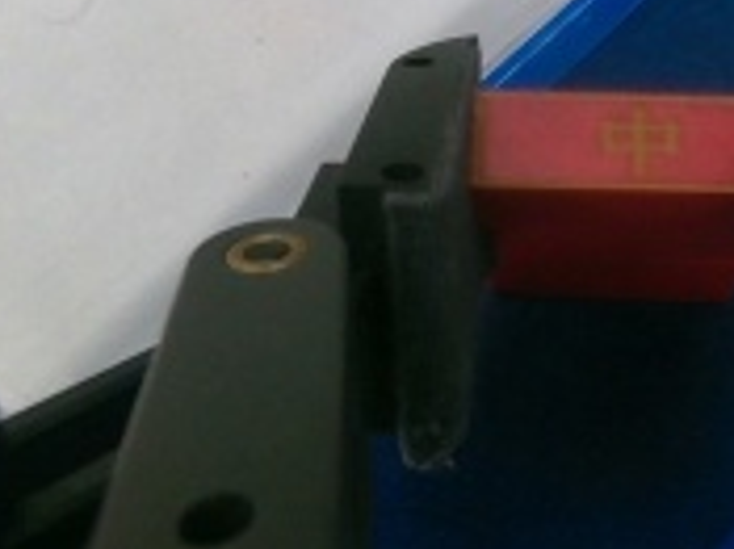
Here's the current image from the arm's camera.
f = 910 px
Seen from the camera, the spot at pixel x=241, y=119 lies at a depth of 172 millimeters.
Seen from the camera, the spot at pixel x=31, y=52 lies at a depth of 186 millimeters.
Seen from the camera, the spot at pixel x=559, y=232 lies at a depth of 104 millimeters.
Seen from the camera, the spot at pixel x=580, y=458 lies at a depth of 128 millimeters.
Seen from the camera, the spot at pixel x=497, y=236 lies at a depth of 106 millimeters.
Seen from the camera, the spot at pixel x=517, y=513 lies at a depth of 128 millimeters.
